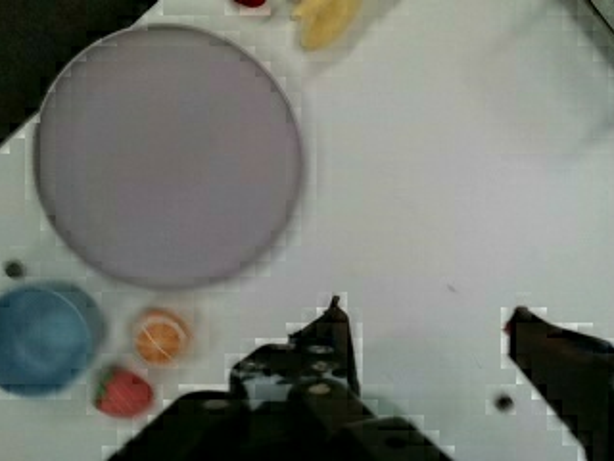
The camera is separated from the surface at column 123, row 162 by 567 mm.
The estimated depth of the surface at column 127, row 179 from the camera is 567 mm.
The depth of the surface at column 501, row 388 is 563 mm.
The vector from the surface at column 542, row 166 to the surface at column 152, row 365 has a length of 421 mm.
